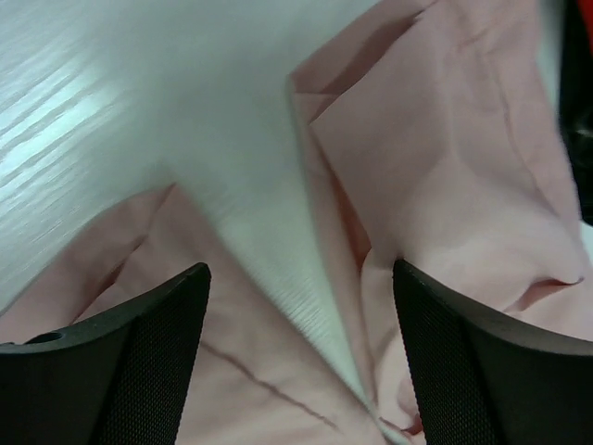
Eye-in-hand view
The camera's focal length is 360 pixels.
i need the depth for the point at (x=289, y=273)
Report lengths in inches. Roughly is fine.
8 inches
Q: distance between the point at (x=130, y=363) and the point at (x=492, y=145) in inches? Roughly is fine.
8 inches
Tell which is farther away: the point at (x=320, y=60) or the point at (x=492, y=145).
The point at (x=492, y=145)
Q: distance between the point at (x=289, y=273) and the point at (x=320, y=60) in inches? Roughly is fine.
4 inches
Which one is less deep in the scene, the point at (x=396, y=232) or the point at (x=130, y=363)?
The point at (x=130, y=363)
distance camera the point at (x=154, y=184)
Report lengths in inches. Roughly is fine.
6 inches
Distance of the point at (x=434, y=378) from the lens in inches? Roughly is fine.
4 inches
